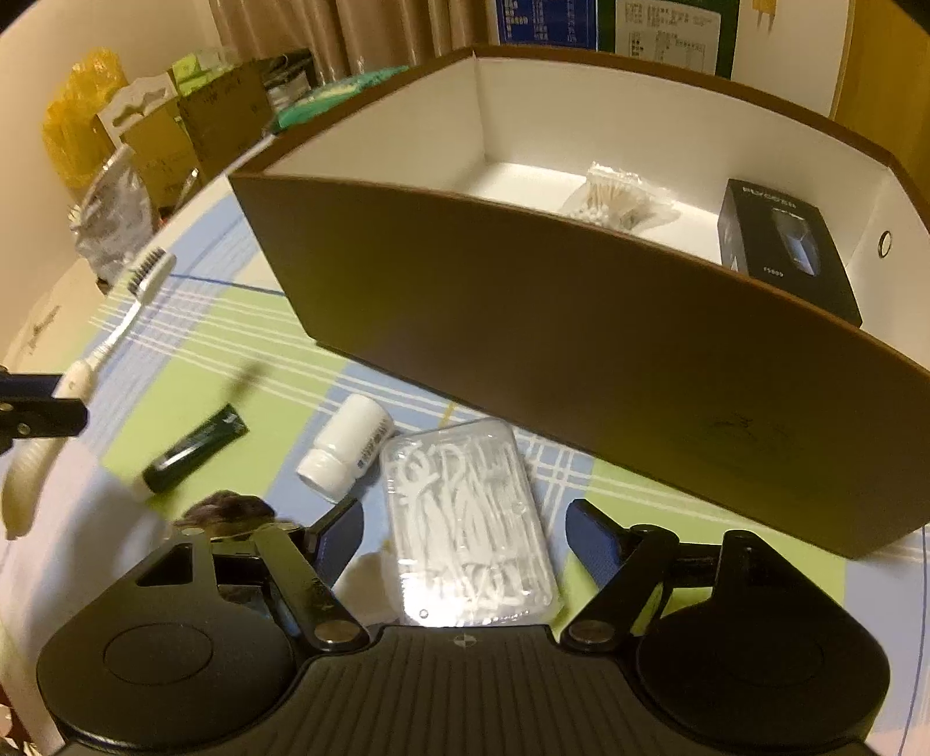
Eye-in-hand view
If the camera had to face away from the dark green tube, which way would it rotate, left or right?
right
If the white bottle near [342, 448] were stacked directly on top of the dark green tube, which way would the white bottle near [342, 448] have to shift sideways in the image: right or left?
left
